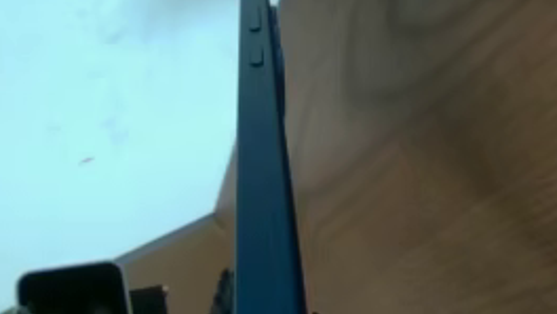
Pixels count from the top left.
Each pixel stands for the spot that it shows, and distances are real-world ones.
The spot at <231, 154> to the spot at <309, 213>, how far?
about 6.0 in
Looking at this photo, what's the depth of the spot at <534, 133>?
about 13.3 in
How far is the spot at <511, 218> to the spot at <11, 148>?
about 14.0 in
